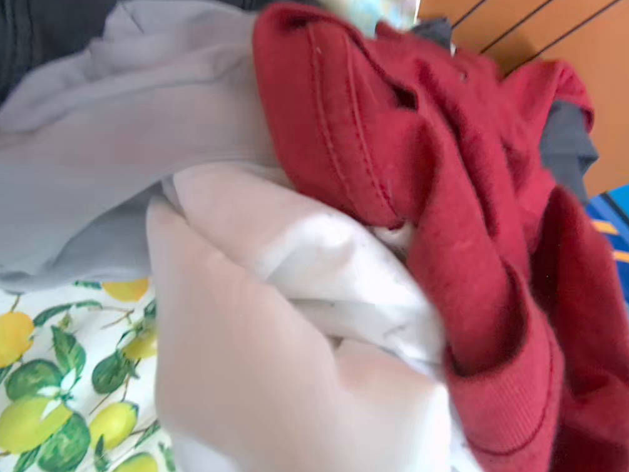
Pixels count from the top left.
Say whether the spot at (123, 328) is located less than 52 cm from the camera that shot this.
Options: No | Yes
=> Yes
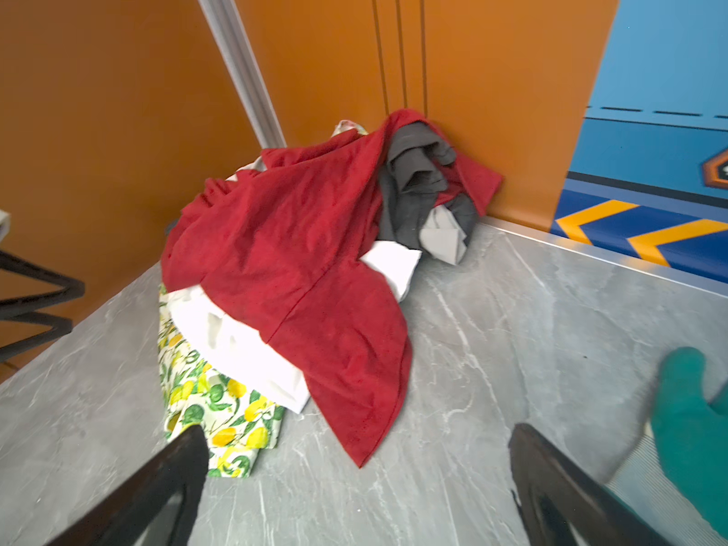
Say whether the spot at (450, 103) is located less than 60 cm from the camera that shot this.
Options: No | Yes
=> Yes
